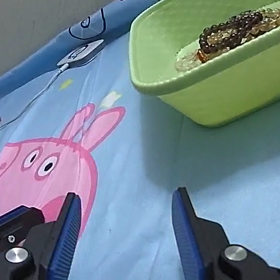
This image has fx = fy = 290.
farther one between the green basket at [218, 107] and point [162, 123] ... point [162, 123]
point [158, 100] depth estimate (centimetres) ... 24.5
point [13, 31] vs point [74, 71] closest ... point [74, 71]
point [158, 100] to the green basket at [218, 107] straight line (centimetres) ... 8.8
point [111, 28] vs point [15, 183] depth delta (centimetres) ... 15.3
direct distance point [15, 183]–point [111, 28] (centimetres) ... 28.7
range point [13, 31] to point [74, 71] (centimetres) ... 19.5
